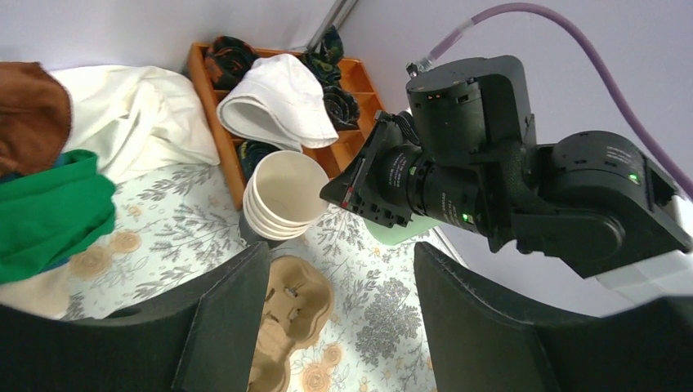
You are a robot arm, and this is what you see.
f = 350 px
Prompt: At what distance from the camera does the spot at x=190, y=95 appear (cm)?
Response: 51.4 centimetres

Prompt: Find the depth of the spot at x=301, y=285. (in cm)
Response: 48.5 centimetres

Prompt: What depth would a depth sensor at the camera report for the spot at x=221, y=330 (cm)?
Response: 9.1 centimetres

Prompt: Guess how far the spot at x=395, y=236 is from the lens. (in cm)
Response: 61.4 centimetres

